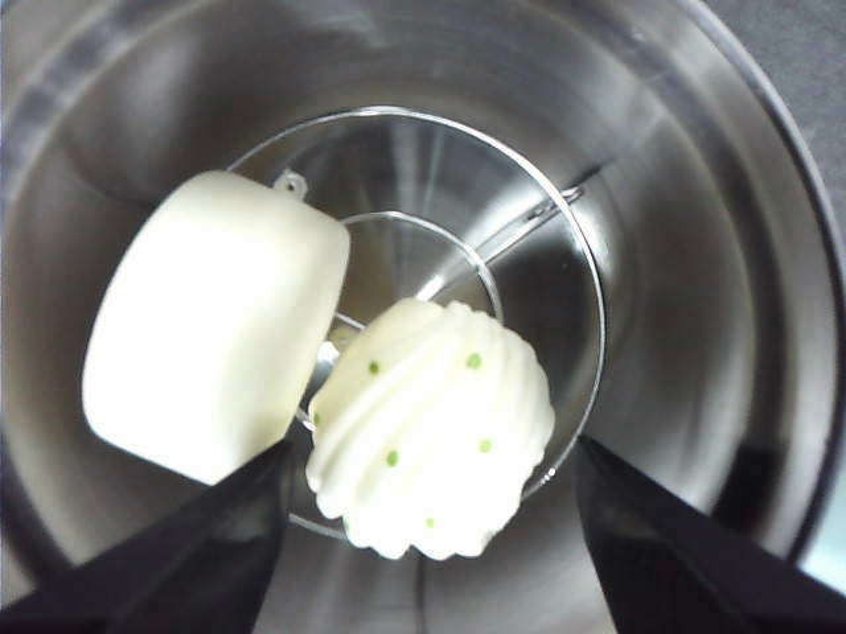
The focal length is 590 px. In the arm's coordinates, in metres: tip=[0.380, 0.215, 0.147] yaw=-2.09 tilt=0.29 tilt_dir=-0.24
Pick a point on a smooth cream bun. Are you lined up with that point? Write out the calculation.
Smooth cream bun: pixel (212, 322)
Spot straight below the gripper: (438, 458)
Gap right in the picture: about -0.038 m
Gap up in the picture: about 0.029 m
Picture right, in the arm's axes = (cos(yaw), sin(yaw)) = (cos(-2.09), sin(-2.09)) = (-0.496, -0.868)
Picture up, in the arm's axes = (-sin(yaw), cos(yaw)) = (0.868, -0.496)
Move = gap right * picture right + gap up * picture up = -0.038 * (-0.496, -0.868) + 0.029 * (0.868, -0.496) = (0.044, 0.019) m
New position = tip + move = (0.380, 0.215) + (0.044, 0.019) = (0.424, 0.234) m
Distance to move = sqrt(0.044^2 + 0.019^2) = 0.048 m
Lined up (within 0.02 m)? 0.048 >= 0.02, so no
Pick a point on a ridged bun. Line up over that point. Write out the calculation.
Ridged bun: pixel (428, 423)
Spot straight below the gripper: (438, 458)
Gap right in the picture: about -0.001 m
Gap up in the picture: about 0.008 m
Picture right, in the arm's axes = (cos(yaw), sin(yaw)) = (cos(-2.09), sin(-2.09)) = (-0.496, -0.868)
Picture up, in the arm's axes = (-sin(yaw), cos(yaw)) = (0.868, -0.496)
Move = gap right * picture right + gap up * picture up = -0.001 * (-0.496, -0.868) + 0.008 * (0.868, -0.496) = (0.007, -0.003) m
New position = tip + move = (0.380, 0.215) + (0.007, -0.003) = (0.387, 0.212) m
Distance to move = sqrt(0.007^2 + (-0.003)^2) = 0.008 m
Lined up before the move (within 0.02 m)? 0.008 < 0.02, so yes
